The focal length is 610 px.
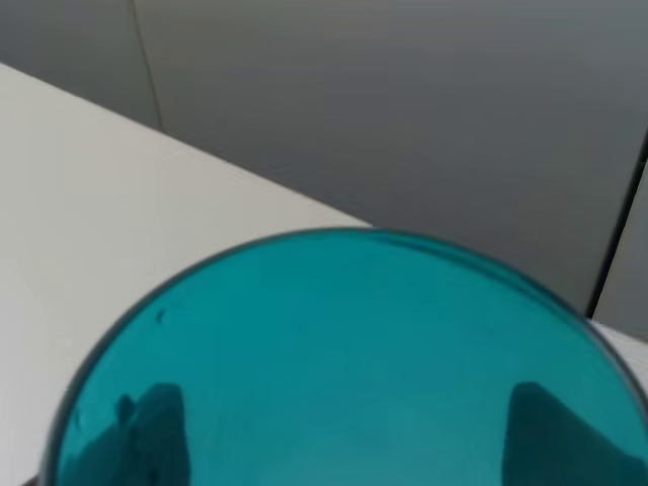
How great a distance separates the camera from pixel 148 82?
20.84 inches

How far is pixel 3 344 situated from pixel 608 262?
12.25 inches

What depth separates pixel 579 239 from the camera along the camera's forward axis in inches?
14.00

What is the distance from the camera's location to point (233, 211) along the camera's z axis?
0.294 m

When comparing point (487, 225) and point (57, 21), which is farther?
point (57, 21)

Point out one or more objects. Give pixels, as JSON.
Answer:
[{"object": "teal cup", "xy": [344, 375]}]

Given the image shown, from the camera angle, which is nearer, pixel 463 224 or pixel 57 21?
pixel 463 224

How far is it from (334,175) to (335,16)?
0.388 feet

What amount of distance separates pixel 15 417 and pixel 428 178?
0.279 meters

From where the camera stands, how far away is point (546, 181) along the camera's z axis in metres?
0.351

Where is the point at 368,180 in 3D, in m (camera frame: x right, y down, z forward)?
(0.030, -0.046, 0.441)

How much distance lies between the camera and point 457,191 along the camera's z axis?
1.301 feet

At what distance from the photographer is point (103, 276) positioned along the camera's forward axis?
26.4 centimetres

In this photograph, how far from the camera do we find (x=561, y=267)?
14.79 inches

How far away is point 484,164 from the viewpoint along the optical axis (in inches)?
14.65

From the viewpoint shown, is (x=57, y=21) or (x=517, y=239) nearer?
(x=517, y=239)

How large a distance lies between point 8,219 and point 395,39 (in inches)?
9.04

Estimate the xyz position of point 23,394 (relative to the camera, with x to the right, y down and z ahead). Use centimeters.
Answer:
(-10.7, 5.3, 22.0)
